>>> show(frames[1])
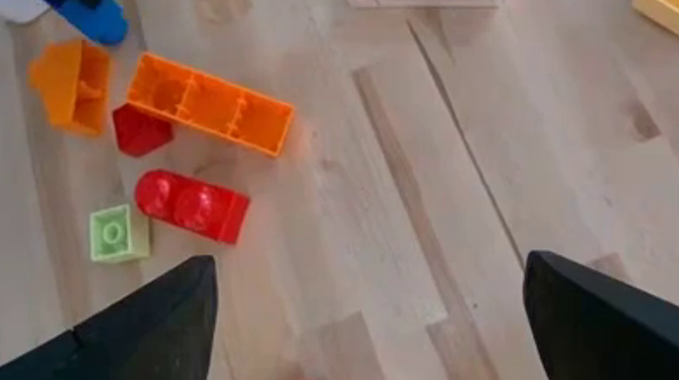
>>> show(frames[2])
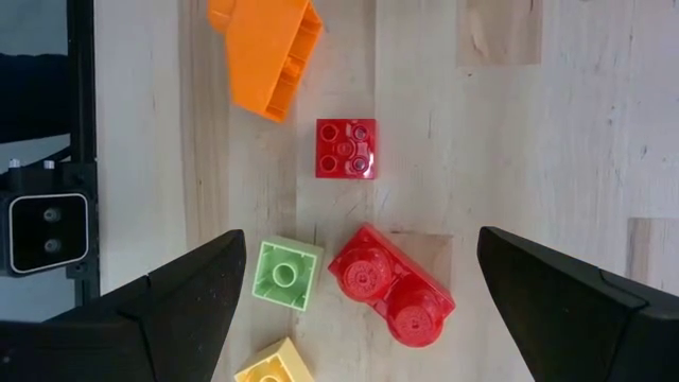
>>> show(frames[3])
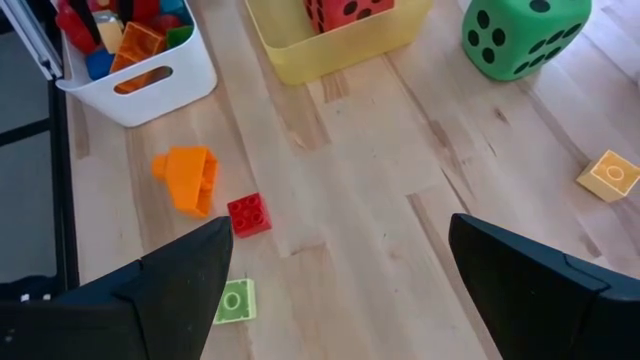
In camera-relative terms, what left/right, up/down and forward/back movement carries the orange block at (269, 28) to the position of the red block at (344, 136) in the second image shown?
right 38 millimeters; down 53 millimeters; forward 7 millimeters
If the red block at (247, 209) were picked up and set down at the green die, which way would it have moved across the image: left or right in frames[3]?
right
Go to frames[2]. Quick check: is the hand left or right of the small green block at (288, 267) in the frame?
right
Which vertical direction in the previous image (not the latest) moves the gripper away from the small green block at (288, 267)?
up
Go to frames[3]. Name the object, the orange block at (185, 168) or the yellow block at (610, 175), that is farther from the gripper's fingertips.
the yellow block
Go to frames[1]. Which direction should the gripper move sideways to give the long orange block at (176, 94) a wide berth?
right
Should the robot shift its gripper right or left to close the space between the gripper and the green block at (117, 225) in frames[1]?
left
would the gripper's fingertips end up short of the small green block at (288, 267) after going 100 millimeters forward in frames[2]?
no
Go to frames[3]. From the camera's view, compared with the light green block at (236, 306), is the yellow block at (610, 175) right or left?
right
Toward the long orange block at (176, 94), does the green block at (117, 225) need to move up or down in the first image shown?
up
